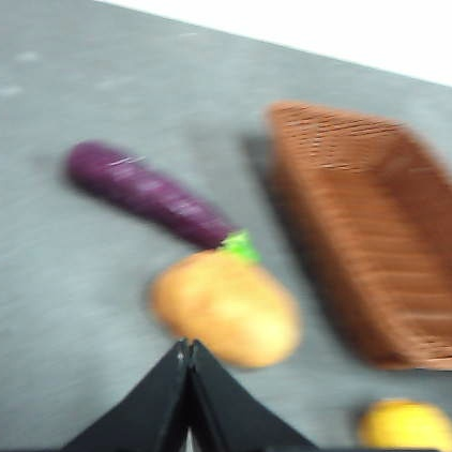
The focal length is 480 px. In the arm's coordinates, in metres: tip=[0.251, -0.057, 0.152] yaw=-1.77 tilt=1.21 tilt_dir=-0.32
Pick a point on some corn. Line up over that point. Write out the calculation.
Corn: pixel (410, 427)
Going straight down, the gripper lands: below the picture
Error right in the picture: about 0.174 m
Error up in the picture: about 0.066 m
Picture right, in the arm's axes = (cos(yaw), sin(yaw)) = (cos(-1.77), sin(-1.77)) = (-0.198, -0.980)
Picture up, in the arm's axes = (-sin(yaw), cos(yaw)) = (0.980, -0.198)
Move = error right * picture right + error up * picture up = 0.174 * (-0.198, -0.980) + 0.066 * (0.980, -0.198) = (0.030, -0.184) m
Goal = tip + move = (0.251, -0.057) + (0.030, -0.184) = (0.281, -0.241) m
Length of the move = sqrt(0.030^2 + (-0.184)^2) = 0.186 m
Lined up to begin with (within 0.02 m)? 0.186 >= 0.02, so no
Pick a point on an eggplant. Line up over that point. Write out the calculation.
Eggplant: pixel (149, 195)
Going straight down, the gripper lands: below the picture
Error right in the picture: about 0.004 m
Error up in the picture: about 0.225 m
Picture right, in the arm's axes = (cos(yaw), sin(yaw)) = (cos(-1.77), sin(-1.77)) = (-0.198, -0.980)
Picture up, in the arm's axes = (-sin(yaw), cos(yaw)) = (0.980, -0.198)
Move = error right * picture right + error up * picture up = 0.004 * (-0.198, -0.980) + 0.225 * (0.980, -0.198) = (0.220, -0.048) m
Goal = tip + move = (0.251, -0.057) + (0.220, -0.048) = (0.471, -0.105) m
Length of the move = sqrt(0.220^2 + (-0.048)^2) = 0.225 m
Lined up to begin with (within 0.02 m)? 0.225 >= 0.02, so no
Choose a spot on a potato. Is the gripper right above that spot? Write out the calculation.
Potato: pixel (228, 309)
Going straight down, the gripper lands: below the picture
Error right in the picture: about 0.054 m
Error up in the picture: about 0.109 m
Picture right, in the arm's axes = (cos(yaw), sin(yaw)) = (cos(-1.77), sin(-1.77)) = (-0.198, -0.980)
Picture up, in the arm's axes = (-sin(yaw), cos(yaw)) = (0.980, -0.198)
Move = error right * picture right + error up * picture up = 0.054 * (-0.198, -0.980) + 0.109 * (0.980, -0.198) = (0.096, -0.075) m
Goal = tip + move = (0.251, -0.057) + (0.096, -0.075) = (0.347, -0.132) m
Length of the move = sqrt(0.096^2 + (-0.075)^2) = 0.122 m
Lined up (within 0.02 m)? 0.122 >= 0.02, so no
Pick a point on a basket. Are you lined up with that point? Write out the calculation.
Basket: pixel (394, 252)
Going straight down, the gripper lands: below the picture
Error right in the picture: about 0.253 m
Error up in the picture: about 0.272 m
Picture right, in the arm's axes = (cos(yaw), sin(yaw)) = (cos(-1.77), sin(-1.77)) = (-0.198, -0.980)
Picture up, in the arm's axes = (-sin(yaw), cos(yaw)) = (0.980, -0.198)
Move = error right * picture right + error up * picture up = 0.253 * (-0.198, -0.980) + 0.272 * (0.980, -0.198) = (0.216, -0.302) m
Goal = tip + move = (0.251, -0.057) + (0.216, -0.302) = (0.467, -0.359) m
Length of the move = sqrt(0.216^2 + (-0.302)^2) = 0.371 m
Lined up (within 0.02 m)? 0.371 >= 0.02, so no
